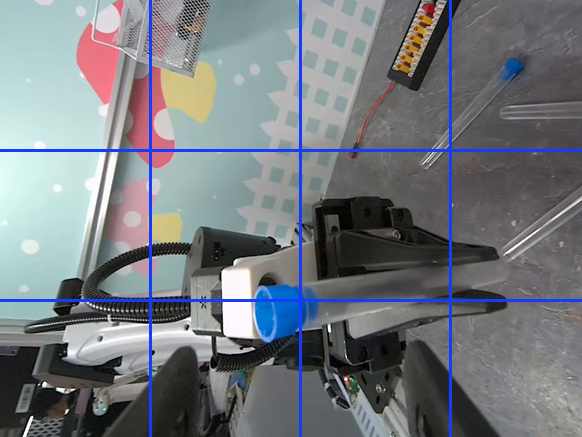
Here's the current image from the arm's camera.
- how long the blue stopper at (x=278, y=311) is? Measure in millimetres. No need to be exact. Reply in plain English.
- The span of the blue stopper at (x=278, y=311) along its longest direction is 23 millimetres.
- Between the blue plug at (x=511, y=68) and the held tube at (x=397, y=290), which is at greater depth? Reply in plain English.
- Of the pair the blue plug at (x=511, y=68) and the held tube at (x=397, y=290), the one farther out is the blue plug.
